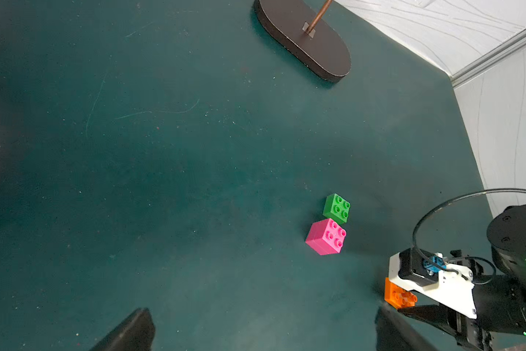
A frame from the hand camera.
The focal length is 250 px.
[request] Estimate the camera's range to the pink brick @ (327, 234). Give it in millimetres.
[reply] 313 mm.
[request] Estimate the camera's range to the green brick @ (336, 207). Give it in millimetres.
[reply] 358 mm.
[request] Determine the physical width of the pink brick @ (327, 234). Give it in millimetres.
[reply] 47 mm.
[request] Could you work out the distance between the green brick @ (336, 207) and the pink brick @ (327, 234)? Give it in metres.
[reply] 0.059 m.
